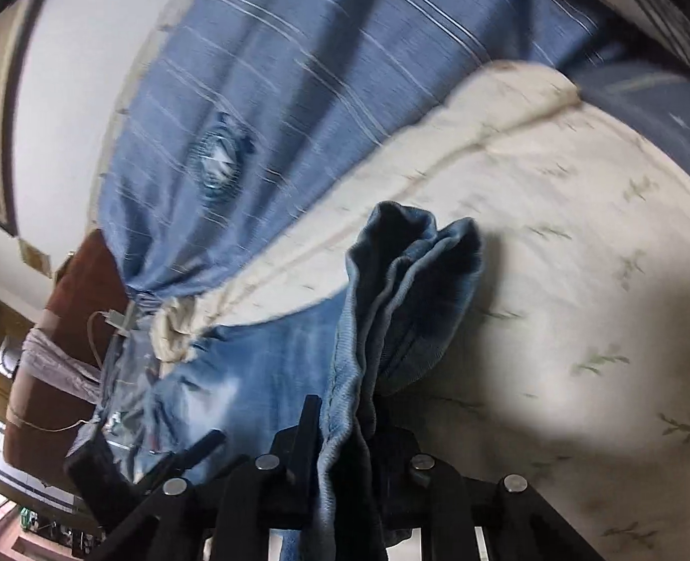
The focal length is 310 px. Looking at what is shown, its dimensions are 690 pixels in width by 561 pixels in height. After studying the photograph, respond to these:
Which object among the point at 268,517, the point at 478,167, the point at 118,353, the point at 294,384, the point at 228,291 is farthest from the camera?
the point at 118,353

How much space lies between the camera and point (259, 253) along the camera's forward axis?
0.48 metres

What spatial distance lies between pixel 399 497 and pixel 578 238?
141mm

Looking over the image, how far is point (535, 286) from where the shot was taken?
12.5cm

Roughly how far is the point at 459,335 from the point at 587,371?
65 millimetres

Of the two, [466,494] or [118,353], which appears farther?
[118,353]

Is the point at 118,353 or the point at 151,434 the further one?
the point at 118,353

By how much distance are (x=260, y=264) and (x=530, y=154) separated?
375 mm

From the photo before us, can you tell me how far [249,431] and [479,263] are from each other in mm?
220

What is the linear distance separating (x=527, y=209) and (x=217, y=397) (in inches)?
13.72

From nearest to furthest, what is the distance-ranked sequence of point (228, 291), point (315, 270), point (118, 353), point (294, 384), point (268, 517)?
point (268, 517) < point (294, 384) < point (315, 270) < point (228, 291) < point (118, 353)

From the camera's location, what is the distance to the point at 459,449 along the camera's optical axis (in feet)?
0.36

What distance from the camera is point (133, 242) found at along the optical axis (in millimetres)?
617

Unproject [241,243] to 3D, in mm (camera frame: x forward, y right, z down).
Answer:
(514, -180, -68)

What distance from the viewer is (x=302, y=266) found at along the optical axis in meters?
0.34

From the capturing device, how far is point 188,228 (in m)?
0.51

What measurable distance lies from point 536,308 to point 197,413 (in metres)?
0.37

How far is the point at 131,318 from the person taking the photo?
73.0 centimetres

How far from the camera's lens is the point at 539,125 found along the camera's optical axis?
16.9 cm

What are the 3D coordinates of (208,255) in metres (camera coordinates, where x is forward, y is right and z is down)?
(0.562, -0.268, -0.056)

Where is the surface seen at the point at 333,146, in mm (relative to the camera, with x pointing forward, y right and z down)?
(365, -14, -172)

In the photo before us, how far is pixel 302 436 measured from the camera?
8.4 cm

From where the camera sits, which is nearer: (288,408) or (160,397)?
(288,408)
